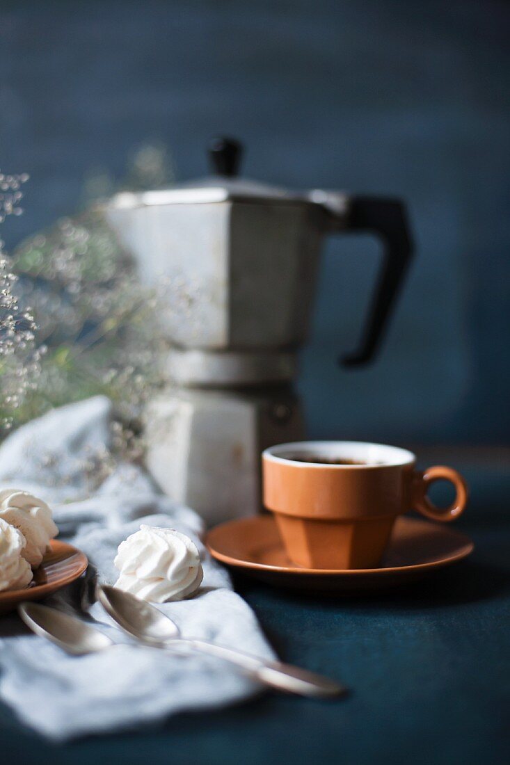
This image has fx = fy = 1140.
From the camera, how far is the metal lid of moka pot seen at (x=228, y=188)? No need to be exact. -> About 61 cm
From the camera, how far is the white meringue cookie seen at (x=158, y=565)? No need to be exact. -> About 49 cm
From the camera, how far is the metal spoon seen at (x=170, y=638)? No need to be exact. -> About 45 cm
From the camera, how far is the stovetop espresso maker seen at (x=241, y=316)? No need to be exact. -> About 62 cm
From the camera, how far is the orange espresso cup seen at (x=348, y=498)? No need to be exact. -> About 52 cm
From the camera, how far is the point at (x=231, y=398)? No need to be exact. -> About 63 cm
